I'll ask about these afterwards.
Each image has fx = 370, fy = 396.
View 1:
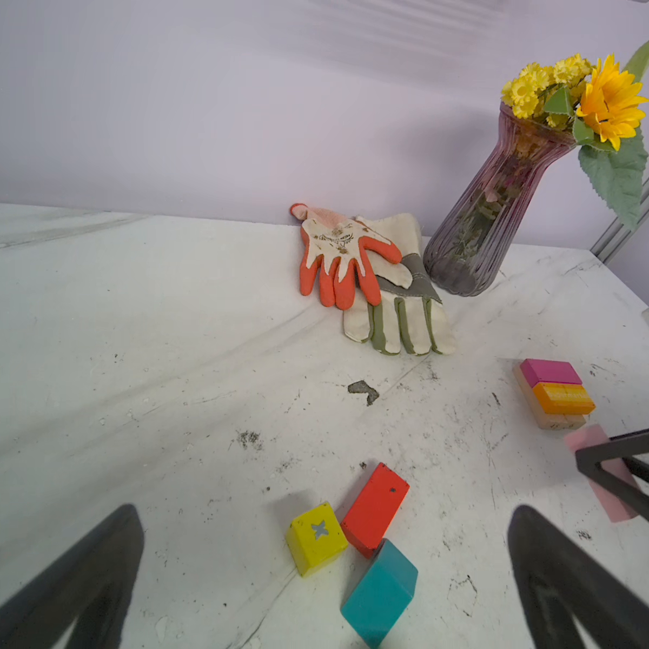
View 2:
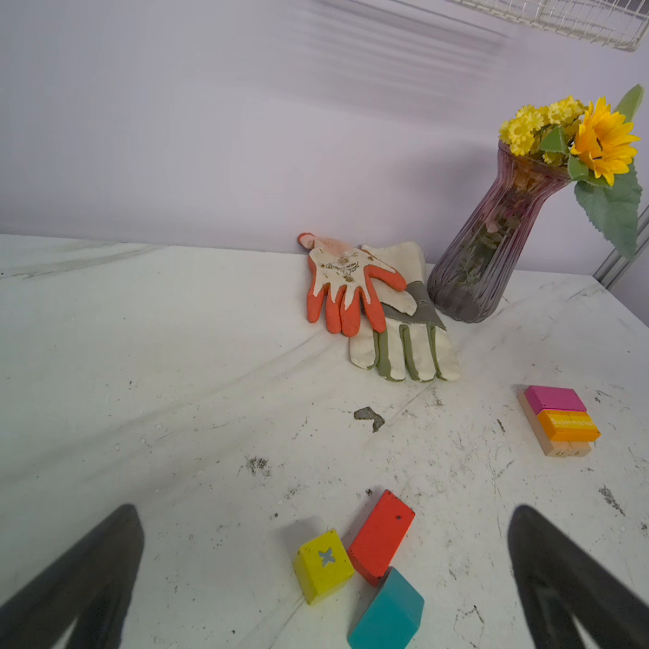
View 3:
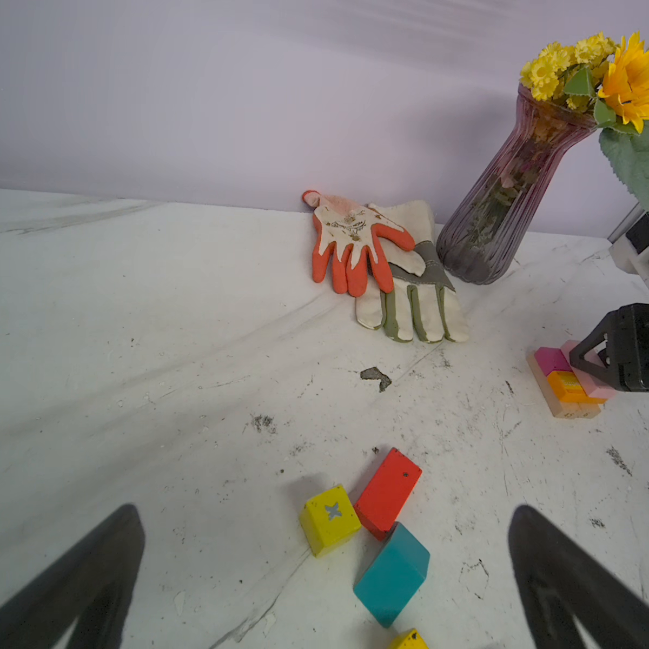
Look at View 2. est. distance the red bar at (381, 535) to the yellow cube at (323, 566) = 5.7 cm
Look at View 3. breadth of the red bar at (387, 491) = 3.0 cm
